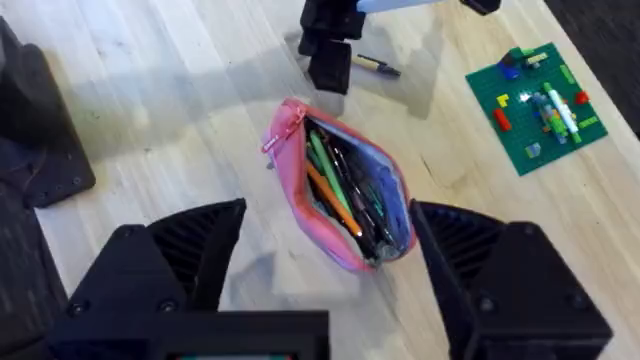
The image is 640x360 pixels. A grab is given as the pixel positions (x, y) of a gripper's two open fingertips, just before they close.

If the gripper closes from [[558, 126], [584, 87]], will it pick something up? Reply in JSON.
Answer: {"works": false, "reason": "finger_hits_object"}

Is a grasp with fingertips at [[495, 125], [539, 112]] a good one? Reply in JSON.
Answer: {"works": false, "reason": "finger_hits_object"}

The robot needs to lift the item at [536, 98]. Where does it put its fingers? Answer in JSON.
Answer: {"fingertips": [[529, 125], [573, 107]]}

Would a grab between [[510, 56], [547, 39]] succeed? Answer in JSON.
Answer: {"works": false, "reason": "finger_hits_object"}

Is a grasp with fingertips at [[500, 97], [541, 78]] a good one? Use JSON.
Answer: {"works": false, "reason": "misses"}

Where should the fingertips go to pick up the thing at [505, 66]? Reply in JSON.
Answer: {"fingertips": [[488, 72], [532, 59]]}

